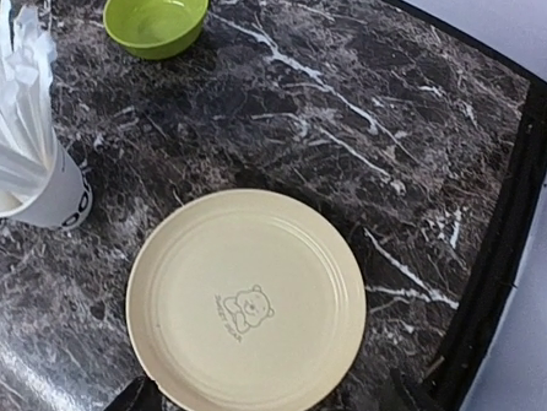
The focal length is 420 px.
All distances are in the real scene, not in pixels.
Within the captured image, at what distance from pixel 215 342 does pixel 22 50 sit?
270 mm

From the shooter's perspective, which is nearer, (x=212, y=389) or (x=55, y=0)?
(x=212, y=389)

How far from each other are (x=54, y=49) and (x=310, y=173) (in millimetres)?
266

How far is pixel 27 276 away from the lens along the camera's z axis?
14.18 inches

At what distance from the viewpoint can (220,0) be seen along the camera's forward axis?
45.3cm

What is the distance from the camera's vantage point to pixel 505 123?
421mm

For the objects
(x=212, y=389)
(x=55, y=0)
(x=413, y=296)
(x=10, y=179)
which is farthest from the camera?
(x=55, y=0)

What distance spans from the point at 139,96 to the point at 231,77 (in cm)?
9.9

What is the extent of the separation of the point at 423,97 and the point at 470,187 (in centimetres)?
10.9

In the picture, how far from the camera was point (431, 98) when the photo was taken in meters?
0.425

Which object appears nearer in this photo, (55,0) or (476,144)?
(476,144)

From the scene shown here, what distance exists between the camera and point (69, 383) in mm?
335

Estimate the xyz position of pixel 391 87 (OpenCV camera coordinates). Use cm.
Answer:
(12.7, -12.5, 42.6)

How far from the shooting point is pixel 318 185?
394 mm

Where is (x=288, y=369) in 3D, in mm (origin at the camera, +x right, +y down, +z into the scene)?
(13, 140, 340)

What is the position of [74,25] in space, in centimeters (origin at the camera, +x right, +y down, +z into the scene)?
(-24.4, -21.8, 44.2)

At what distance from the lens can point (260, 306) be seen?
0.357 m

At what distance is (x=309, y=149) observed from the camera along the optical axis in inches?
15.91

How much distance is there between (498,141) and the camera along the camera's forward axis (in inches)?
16.29

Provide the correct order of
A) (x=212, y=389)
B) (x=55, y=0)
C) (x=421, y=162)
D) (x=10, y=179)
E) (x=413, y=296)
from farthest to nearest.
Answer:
(x=55, y=0) > (x=421, y=162) > (x=413, y=296) > (x=212, y=389) > (x=10, y=179)

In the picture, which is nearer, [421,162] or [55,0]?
[421,162]

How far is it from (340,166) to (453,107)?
15.1cm

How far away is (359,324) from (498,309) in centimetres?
18.7
